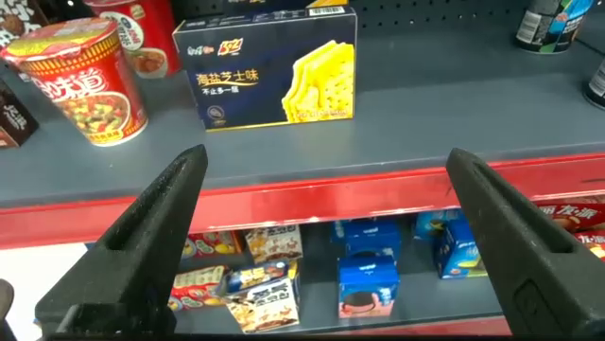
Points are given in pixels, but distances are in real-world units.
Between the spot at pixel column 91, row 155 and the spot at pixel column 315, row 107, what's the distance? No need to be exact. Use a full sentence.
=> The segment joining the spot at pixel column 91, row 155 and the spot at pixel column 315, row 107 has a length of 231 mm.
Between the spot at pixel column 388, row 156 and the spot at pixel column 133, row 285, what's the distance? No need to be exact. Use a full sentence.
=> The segment joining the spot at pixel column 388, row 156 and the spot at pixel column 133, row 285 has a length of 249 mm.
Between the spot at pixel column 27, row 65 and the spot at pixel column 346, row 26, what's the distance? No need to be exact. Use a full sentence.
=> The segment joining the spot at pixel column 27, row 65 and the spot at pixel column 346, row 26 has a length of 261 mm.
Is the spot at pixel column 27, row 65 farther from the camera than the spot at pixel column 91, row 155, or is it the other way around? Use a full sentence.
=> When the spot at pixel column 27, row 65 and the spot at pixel column 91, row 155 are compared by camera distance, the farther is the spot at pixel column 91, row 155.
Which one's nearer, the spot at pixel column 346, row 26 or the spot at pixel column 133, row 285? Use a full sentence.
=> Looking at the spot at pixel column 346, row 26 and the spot at pixel column 133, row 285, the camera sits closer to the spot at pixel column 133, row 285.
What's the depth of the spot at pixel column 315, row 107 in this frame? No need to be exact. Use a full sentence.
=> The estimated depth of the spot at pixel column 315, row 107 from the camera is 319 mm.
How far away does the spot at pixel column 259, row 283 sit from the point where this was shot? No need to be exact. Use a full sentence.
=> Measured from the camera, the spot at pixel column 259, row 283 is 482 mm away.
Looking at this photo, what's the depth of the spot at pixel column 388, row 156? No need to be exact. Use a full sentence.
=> The estimated depth of the spot at pixel column 388, row 156 from the camera is 288 mm.
